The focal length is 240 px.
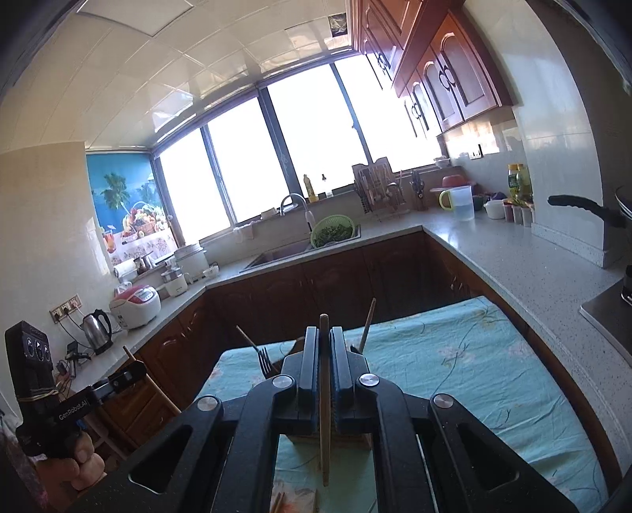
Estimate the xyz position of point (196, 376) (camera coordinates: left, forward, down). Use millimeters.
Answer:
(729, 1196, 625)

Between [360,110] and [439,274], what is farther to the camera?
[360,110]

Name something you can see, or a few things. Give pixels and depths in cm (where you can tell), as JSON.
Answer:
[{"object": "fork", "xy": [264, 361]}, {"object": "wooden holder", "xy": [304, 440], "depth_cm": 31.2}]

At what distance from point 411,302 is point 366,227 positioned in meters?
0.551

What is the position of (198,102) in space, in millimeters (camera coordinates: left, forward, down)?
(1048, 1523, -1445)

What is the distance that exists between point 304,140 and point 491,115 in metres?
1.448

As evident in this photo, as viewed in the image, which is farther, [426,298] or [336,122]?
[336,122]

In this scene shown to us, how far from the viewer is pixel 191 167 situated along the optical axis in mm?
1920

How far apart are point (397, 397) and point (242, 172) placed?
2.195m

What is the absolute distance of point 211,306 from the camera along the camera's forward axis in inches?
59.92

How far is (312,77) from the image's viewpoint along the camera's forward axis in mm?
1556

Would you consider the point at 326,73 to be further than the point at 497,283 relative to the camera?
Yes

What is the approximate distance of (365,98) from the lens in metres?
1.607

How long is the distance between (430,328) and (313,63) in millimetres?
2096

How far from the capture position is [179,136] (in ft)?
5.780

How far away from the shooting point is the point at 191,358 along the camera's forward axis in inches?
46.83

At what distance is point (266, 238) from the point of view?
6.605 feet

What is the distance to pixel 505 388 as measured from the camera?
0.259m
